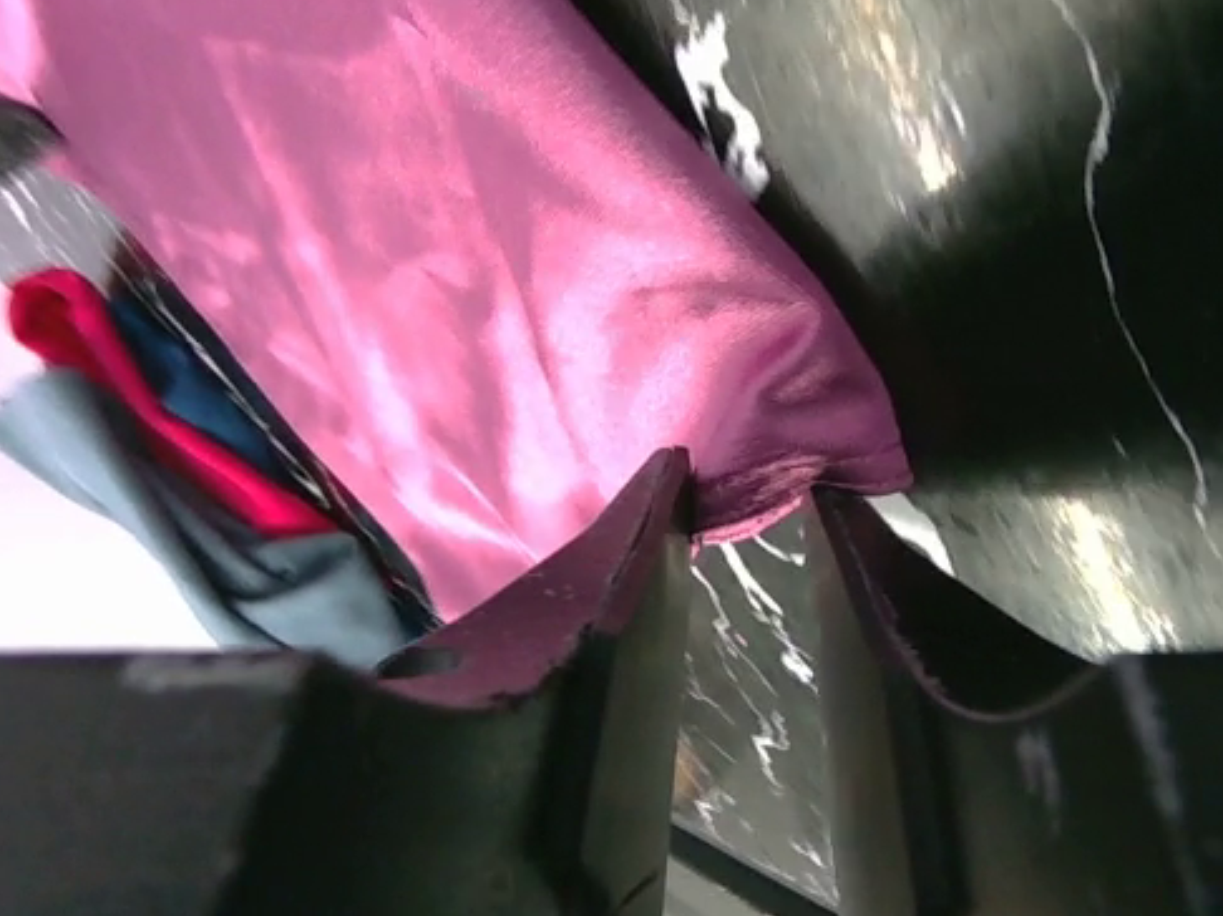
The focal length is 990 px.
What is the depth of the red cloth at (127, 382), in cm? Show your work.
Real span: about 14.2 cm
Opposite edges: (25, 280), (279, 534)
Span in pixels = sqrt((279 - 25)^2 + (534 - 280)^2) = 359 px
Distance = focal length * real span / span in pixels = 990 * 14.2 / 359 = 39.2 cm
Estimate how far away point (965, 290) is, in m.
0.111
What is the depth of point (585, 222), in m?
0.140
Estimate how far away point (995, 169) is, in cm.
9.9
